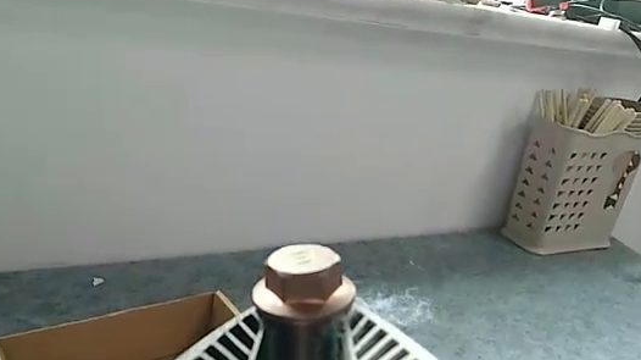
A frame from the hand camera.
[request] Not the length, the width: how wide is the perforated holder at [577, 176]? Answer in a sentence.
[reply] The width across the perforated holder at [577, 176] works out to 14.3 cm.
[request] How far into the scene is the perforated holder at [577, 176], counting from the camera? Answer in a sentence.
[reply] The depth of the perforated holder at [577, 176] is 63.8 cm.
